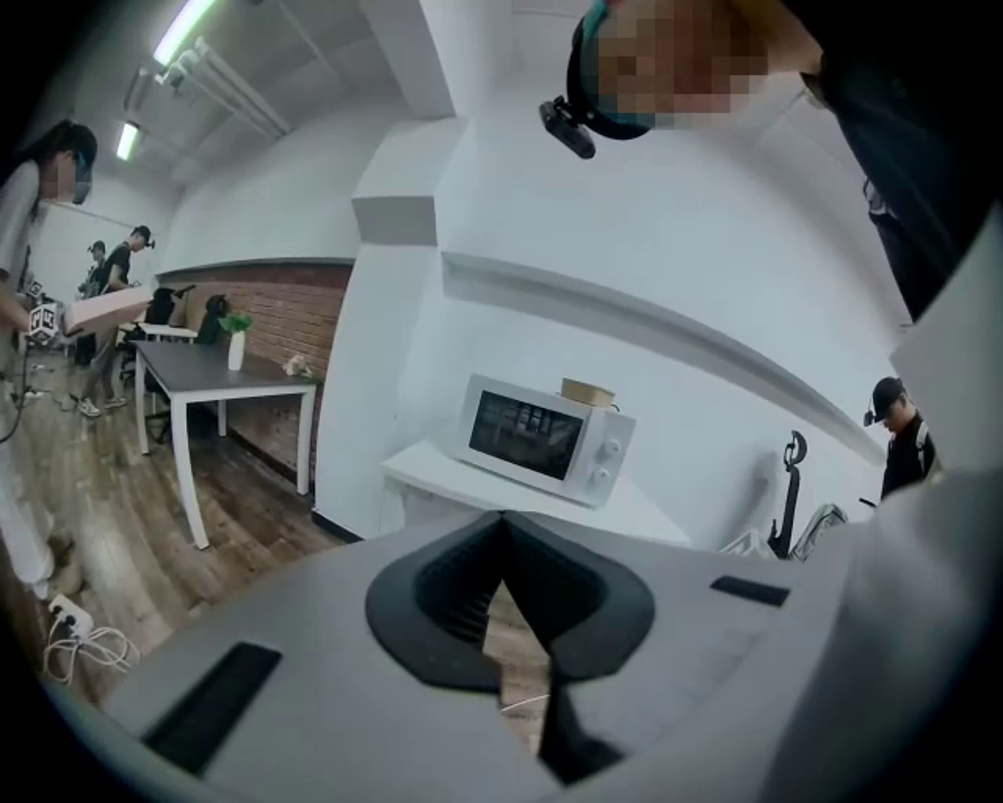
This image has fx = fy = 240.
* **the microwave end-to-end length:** 16.6 inches
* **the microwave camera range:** 22.5 inches
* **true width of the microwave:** 9.4 inches
